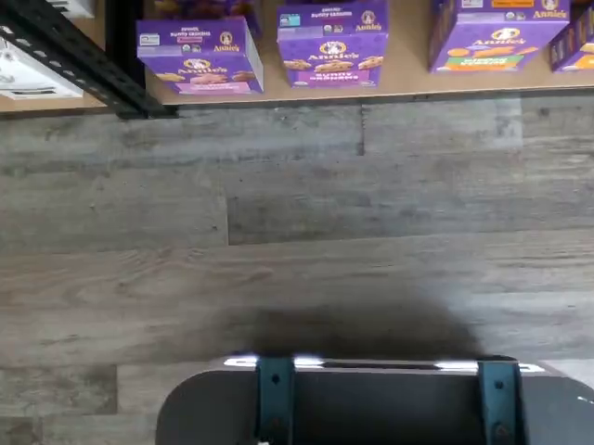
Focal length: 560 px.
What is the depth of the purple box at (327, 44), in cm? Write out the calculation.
Physical size ≈ 13.6 cm
Opposite edges: (280, 47), (386, 42)
Apparent size = √((386 - 280)² + (47 - 42)²) = 106 px
Distance = focal length · physical size / apparent size = 560 · 13.6 / 106 = 71.8 cm
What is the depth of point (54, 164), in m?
0.992
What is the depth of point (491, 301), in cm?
92.5
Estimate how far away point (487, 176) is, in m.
0.939
